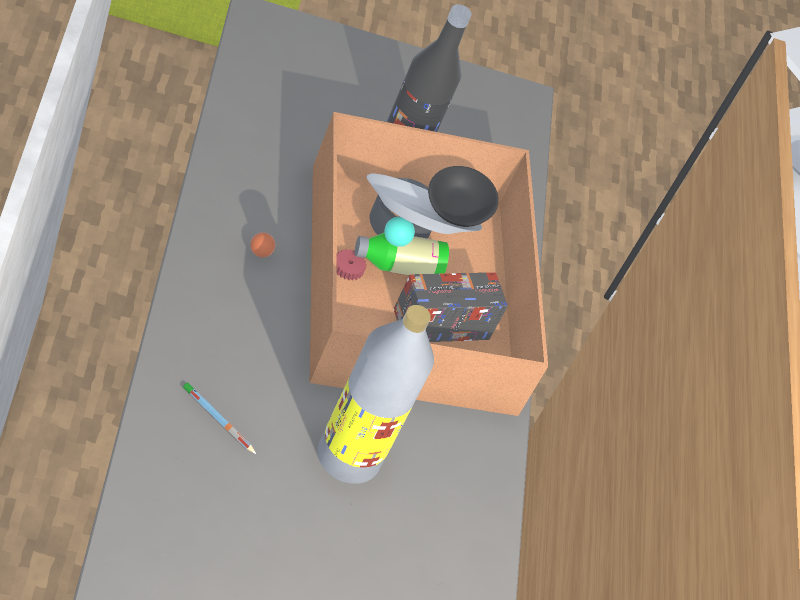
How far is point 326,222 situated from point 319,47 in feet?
1.48

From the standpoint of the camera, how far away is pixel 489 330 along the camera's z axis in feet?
8.26

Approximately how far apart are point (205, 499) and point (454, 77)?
2.411 feet

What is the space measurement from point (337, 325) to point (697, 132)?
2.16m

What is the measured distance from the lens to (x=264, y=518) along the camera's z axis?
2.25 metres

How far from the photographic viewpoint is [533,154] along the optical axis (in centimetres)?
280.9

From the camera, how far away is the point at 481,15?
4.45 meters

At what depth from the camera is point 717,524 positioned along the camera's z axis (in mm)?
2475

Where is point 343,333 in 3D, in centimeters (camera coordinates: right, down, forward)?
(-7.4, 4.4, 231.8)

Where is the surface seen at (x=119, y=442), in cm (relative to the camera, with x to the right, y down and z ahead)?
(-35.7, 18.1, 225.5)

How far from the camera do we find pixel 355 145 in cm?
261.1

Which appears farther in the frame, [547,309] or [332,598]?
[547,309]

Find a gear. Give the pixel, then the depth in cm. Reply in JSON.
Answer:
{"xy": [350, 265], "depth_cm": 253.1}

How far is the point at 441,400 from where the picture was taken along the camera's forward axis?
2440 mm

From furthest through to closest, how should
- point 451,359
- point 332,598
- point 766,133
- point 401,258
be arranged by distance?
1. point 766,133
2. point 401,258
3. point 451,359
4. point 332,598

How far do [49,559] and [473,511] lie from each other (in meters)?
1.11

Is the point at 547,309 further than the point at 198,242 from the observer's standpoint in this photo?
Yes

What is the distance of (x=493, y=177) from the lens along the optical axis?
2671mm
